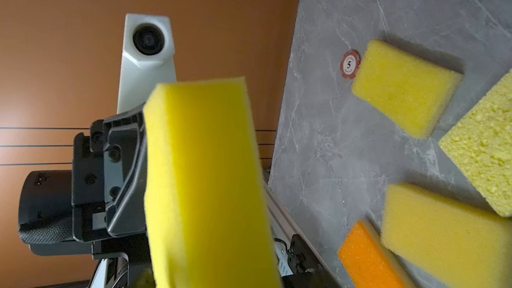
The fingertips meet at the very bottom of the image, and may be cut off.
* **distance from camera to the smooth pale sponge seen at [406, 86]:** 31 centimeters
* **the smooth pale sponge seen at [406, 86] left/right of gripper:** right
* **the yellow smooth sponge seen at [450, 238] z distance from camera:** 26 centimeters
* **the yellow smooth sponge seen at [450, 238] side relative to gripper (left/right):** right
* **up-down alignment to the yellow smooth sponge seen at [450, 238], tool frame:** 12 centimeters down
